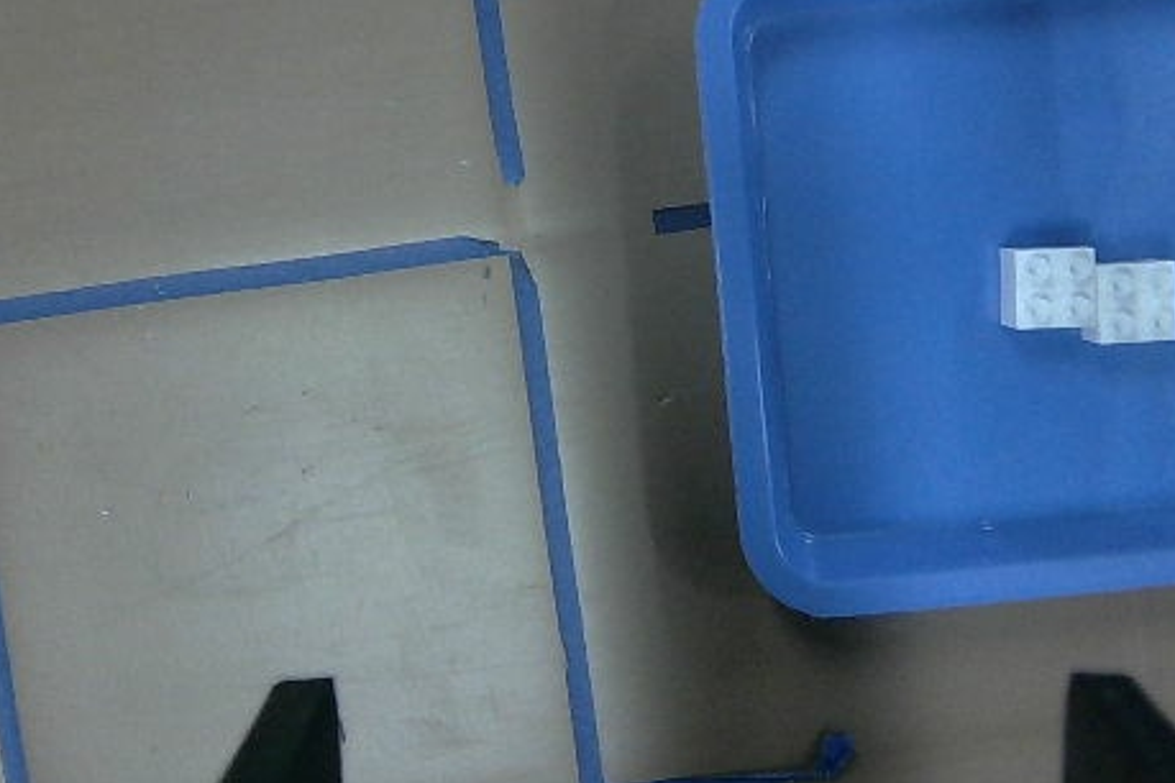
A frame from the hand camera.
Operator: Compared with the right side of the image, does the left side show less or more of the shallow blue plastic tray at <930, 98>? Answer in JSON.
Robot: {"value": "less"}
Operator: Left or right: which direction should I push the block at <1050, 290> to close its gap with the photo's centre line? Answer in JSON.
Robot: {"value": "left"}
